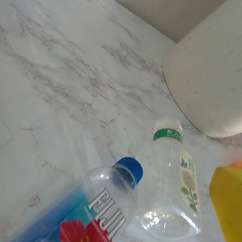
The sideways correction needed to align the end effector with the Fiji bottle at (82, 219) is 0.4 centimeters left.
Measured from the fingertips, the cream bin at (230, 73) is 37.8 centimeters away.
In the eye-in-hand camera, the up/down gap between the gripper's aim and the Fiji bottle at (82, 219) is 9.3 centimeters down.
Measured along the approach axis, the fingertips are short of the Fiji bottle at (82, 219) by 4.7 centimeters.
